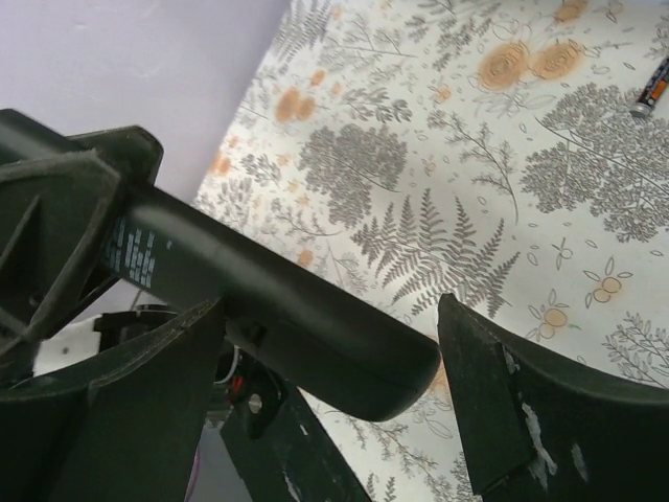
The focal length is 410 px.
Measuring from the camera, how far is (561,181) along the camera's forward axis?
0.271 metres

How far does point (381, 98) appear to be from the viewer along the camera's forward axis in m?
0.405

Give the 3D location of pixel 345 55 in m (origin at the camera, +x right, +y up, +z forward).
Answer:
(0.012, 0.224, 0.460)

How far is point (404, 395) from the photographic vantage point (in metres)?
0.146

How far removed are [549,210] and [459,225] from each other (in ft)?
0.212

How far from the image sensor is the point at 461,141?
13.03 inches

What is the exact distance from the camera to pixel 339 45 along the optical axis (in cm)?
47.2

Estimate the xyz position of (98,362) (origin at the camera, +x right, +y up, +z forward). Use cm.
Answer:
(-5.1, -2.3, 8.7)

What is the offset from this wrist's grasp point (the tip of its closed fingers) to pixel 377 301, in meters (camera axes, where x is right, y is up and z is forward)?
(0.039, -0.021, 0.207)

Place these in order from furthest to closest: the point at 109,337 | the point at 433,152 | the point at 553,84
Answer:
the point at 109,337 → the point at 433,152 → the point at 553,84

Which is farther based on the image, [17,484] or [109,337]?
[109,337]

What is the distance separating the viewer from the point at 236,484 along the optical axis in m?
0.432

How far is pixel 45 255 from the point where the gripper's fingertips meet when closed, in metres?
0.109

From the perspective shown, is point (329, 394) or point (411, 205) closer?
point (329, 394)

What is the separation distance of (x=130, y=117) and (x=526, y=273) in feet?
1.772

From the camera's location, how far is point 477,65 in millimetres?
336

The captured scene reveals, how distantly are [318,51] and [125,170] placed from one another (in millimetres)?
431

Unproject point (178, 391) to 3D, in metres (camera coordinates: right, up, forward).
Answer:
(-0.040, -0.035, 0.105)

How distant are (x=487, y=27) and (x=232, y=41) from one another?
1.262 ft

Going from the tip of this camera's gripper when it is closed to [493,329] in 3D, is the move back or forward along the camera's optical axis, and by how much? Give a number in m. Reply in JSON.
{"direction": "back", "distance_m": 0.038}

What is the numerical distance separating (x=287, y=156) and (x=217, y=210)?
152mm

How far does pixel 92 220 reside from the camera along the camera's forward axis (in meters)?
0.139

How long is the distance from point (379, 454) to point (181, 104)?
526 mm

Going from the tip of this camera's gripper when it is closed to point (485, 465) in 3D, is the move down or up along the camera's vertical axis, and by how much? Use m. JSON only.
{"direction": "down", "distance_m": 0.034}

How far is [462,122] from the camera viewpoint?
1.096ft

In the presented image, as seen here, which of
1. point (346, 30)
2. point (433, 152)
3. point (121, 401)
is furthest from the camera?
point (346, 30)

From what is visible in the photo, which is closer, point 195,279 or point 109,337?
point 195,279
